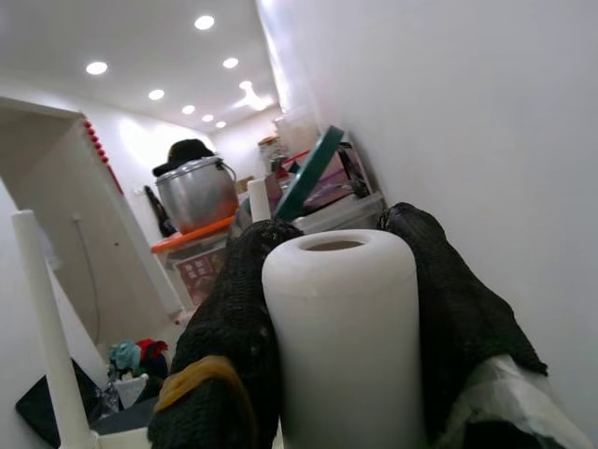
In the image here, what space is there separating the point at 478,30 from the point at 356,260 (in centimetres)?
33.1

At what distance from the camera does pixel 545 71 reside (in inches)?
10.16

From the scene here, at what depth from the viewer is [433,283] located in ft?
0.22

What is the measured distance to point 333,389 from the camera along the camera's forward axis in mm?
61

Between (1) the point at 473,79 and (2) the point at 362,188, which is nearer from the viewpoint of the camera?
(1) the point at 473,79

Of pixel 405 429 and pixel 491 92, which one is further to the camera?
pixel 491 92

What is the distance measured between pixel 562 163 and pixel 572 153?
13 mm

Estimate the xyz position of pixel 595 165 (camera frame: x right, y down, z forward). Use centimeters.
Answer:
(19.4, -3.7, 24.6)

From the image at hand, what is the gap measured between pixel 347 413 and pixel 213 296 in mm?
30

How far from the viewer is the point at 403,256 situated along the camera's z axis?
6.3cm

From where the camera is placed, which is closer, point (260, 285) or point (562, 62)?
point (260, 285)

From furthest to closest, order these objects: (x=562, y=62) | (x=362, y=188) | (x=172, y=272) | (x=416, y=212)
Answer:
(x=172, y=272), (x=362, y=188), (x=562, y=62), (x=416, y=212)

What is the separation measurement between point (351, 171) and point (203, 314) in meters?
0.88

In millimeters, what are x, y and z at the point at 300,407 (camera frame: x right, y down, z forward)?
(0, 32, 64)

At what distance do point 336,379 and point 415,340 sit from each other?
0.01 meters

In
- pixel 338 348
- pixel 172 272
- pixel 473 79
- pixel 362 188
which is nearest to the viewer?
pixel 338 348

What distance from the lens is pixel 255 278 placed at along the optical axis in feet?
0.23

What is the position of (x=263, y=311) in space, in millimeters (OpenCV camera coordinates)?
(-6, 15, 64)

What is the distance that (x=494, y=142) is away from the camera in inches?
13.53

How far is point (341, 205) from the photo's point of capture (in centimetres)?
88.6

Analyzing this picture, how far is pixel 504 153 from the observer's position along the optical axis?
0.34m

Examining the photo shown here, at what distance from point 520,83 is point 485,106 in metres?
0.05

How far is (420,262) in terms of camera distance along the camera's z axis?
0.07 metres
